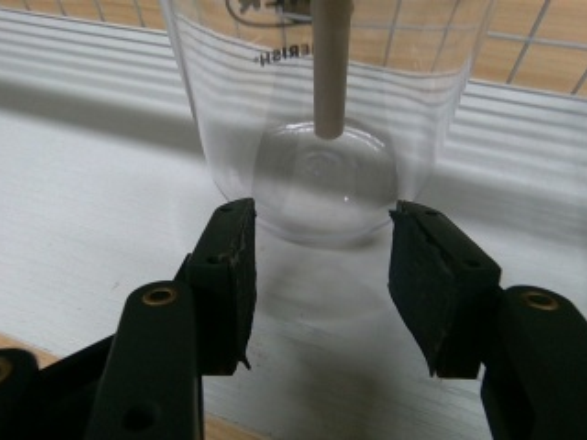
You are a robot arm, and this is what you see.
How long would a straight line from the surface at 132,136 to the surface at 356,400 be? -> 126 millimeters
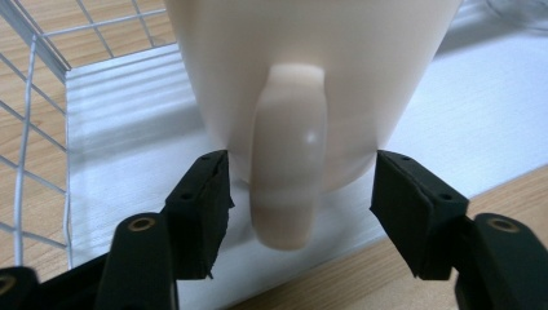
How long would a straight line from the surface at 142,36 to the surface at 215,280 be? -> 177 millimeters
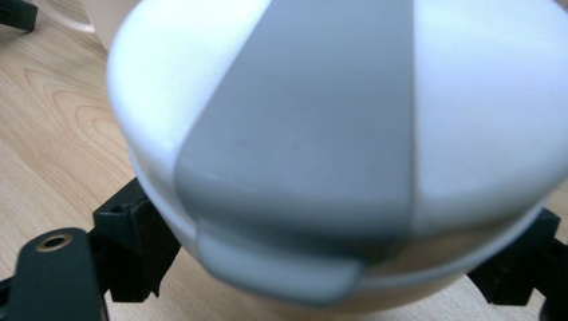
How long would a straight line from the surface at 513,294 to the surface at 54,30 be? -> 369 millimeters
